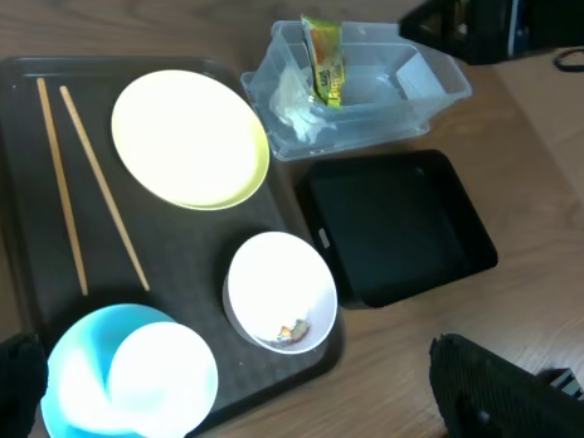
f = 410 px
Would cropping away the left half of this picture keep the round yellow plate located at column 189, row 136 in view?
no

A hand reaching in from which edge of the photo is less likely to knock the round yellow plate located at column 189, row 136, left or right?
right

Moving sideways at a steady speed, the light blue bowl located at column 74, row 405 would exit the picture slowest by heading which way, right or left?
right

